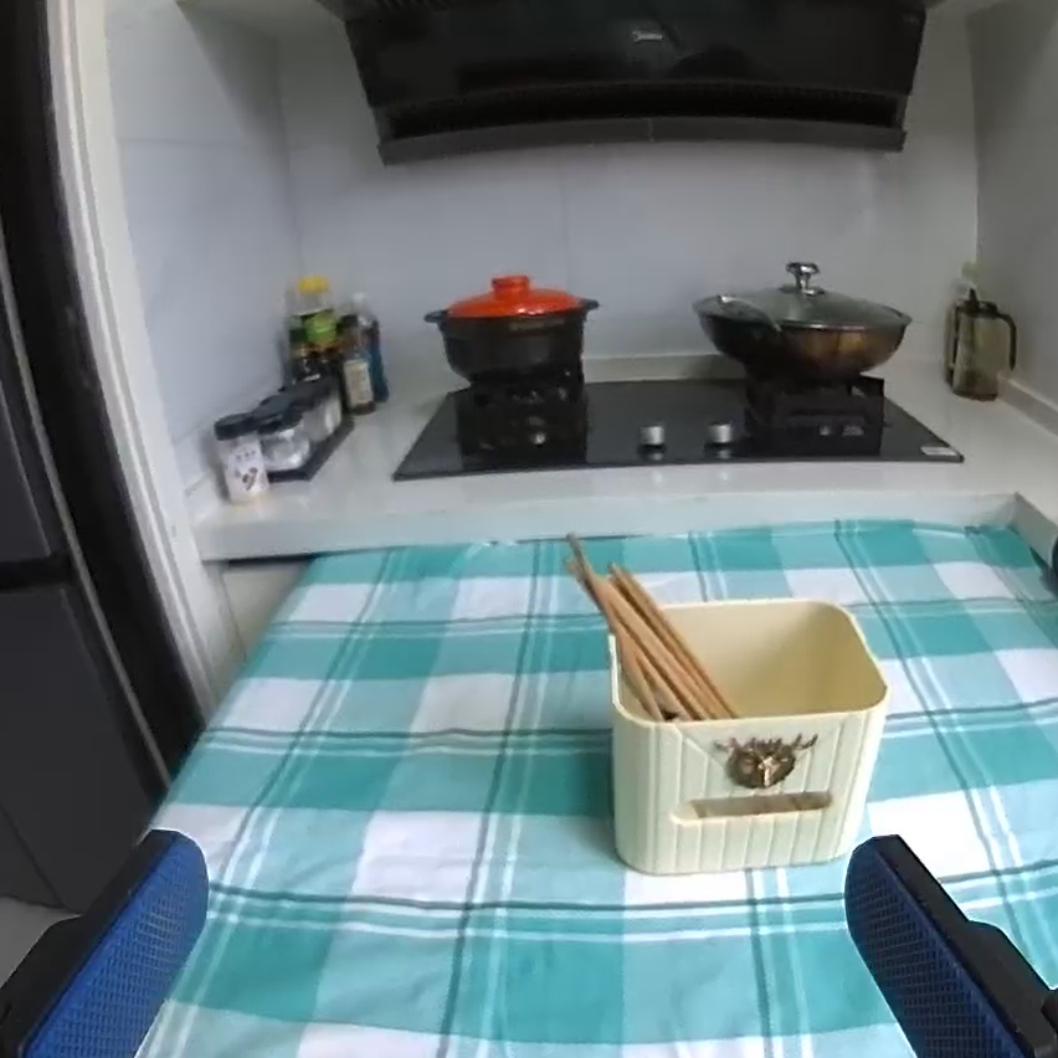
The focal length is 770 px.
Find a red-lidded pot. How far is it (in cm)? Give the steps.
Position in the image: (524, 328)
Edge pixels: (442, 334), (585, 317)
Size in pixels = sqrt((585 - 442)^2 + (334 - 317)^2) = 144 px
Actual size ≈ 19.8 cm
Distance from the camera = focal length * actual size / size in pixels = 770 * 19.8 / 144 = 105.9 cm
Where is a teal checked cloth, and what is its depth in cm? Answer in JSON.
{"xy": [435, 1017], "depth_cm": 38.0}
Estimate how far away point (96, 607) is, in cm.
88.8
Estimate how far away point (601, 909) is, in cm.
43.7
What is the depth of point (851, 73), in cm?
87.7
